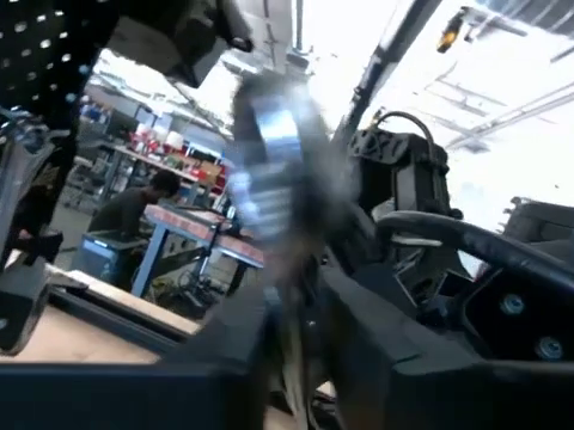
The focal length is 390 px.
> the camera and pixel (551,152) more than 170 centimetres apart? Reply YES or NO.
YES.
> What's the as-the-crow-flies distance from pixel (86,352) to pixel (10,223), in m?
~0.325 metres.
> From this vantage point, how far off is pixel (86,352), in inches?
~19.1 inches.
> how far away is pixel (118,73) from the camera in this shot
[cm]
~461.6 centimetres.
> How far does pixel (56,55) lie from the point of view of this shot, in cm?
~27.6 centimetres.
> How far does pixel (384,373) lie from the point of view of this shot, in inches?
~2.5 inches.
